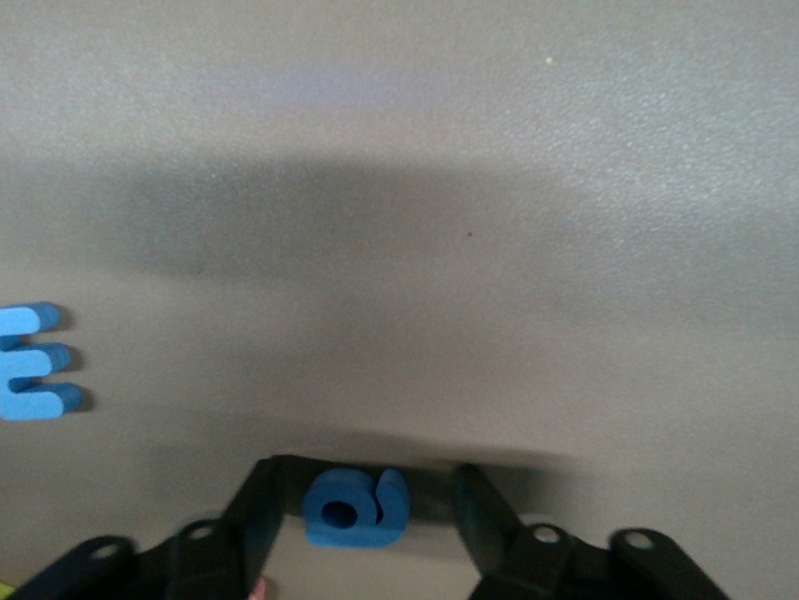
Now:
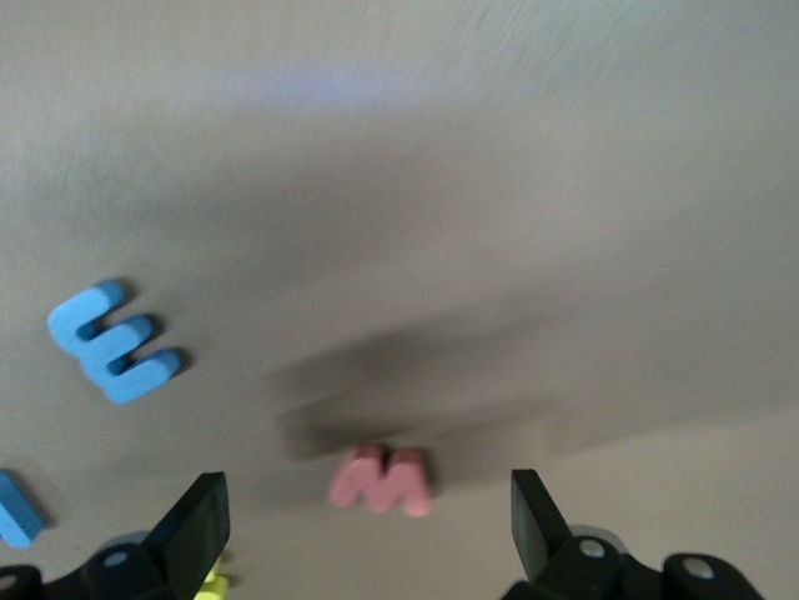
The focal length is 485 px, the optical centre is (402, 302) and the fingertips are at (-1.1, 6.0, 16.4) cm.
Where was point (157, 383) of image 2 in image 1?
[51, 414]
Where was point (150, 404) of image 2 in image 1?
[35, 431]
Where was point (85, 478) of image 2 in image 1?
out of view
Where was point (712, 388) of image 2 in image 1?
out of view
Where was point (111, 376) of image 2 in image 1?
[9, 391]
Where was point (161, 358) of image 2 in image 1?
[65, 391]
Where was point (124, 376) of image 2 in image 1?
[21, 396]
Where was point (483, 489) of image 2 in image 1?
out of view
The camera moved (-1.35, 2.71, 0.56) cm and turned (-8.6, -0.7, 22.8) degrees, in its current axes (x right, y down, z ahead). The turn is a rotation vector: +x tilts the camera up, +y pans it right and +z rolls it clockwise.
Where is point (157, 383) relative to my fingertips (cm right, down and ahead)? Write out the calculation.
In image 1: (51, 414)
Lens distortion: small
With the camera's turn undone = (51, 414) rotated by (8.6, 0.7, -22.8) degrees = (127, 459)
Disparity in y = 459 - 383 = 76 px
Pixels from centre = 459 - 302 = 157 px
Depth = (focal length · move down - pixels from centre · move ahead) / disparity = (485 · 2.71 - 157 · 0.56) / 76 = (1314.35 - 87.92) / 76 = 1226.43 / 76 = 16.1 cm
Right of the camera = (x - centre x) · depth / focal length = (157 - 402) · 16.1 / 485 = -8.1 cm
Down from the camera = (y - centre y) · depth / focal length = (383 - 302) · 16.1 / 485 = 2.7 cm
Offset = (right, down, depth) - fingertips = (-8.1, 2.7, 16.1) - (-1.1, 6.0, 16.4) = (-7.0, -3.3, -0.3) cm
Would closing now pinch that exact spot? no
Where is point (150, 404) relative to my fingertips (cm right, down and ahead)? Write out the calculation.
In image 1: (35, 431)
Lens distortion: small
With the camera's turn undone = (35, 431) rotated by (8.6, 0.7, -22.8) degrees = (121, 479)
Disparity in y = 479 - 404 = 75 px
Pixels from centre = 479 - 302 = 177 px
Depth = (focal length · move down - pixels from centre · move ahead) / disparity = (485 · 2.71 - 177 · 0.56) / 75 = (1314.35 - 99.12) / 75 = 1215.23 / 75 = 16.2 cm
Right of the camera = (x - centre x) · depth / focal length = (150 - 402) · 16.2 / 485 = -8.4 cm
Down from the camera = (y - centre y) · depth / focal length = (404 - 302) · 16.2 / 485 = 3.4 cm
Offset = (right, down, depth) - fingertips = (-8.4, 3.4, 16.2) - (-1.1, 6.0, 16.4) = (-7.3, -2.6, -0.2) cm
Would closing now pinch that exact spot? no
